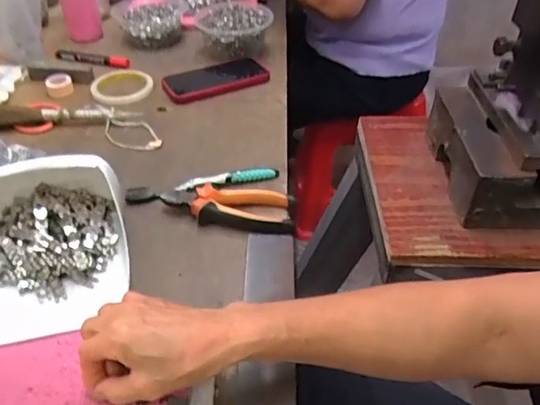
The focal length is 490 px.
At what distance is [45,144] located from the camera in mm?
661

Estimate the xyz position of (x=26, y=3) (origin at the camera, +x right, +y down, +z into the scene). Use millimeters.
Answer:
(-411, -335, 814)

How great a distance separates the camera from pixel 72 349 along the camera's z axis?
41.8 cm

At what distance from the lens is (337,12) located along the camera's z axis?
1.079 meters

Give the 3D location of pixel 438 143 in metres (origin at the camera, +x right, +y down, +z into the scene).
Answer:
(0.229, -0.081, 0.677)

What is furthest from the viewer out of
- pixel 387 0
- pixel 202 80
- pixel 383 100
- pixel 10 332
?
pixel 383 100

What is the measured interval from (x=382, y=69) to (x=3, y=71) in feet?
2.604

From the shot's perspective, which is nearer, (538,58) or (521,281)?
(521,281)

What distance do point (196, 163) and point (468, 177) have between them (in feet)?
1.122

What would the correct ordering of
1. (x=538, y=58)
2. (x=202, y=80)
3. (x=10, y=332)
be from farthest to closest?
(x=202, y=80) → (x=538, y=58) → (x=10, y=332)

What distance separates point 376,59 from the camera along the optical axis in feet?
3.727

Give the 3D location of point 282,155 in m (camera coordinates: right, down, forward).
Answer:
(0.016, -0.062, 0.647)

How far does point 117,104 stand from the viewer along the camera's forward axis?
73.4 cm

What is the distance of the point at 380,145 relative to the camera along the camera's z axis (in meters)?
0.730

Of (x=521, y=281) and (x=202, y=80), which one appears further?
(x=202, y=80)

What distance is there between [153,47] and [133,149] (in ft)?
1.022

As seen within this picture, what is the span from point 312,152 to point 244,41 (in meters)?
0.709

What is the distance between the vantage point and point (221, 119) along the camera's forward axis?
725 millimetres

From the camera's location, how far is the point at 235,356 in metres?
0.351

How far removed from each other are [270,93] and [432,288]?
46.3 cm

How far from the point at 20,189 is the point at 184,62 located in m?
0.433

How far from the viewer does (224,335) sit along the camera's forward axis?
1.149 ft
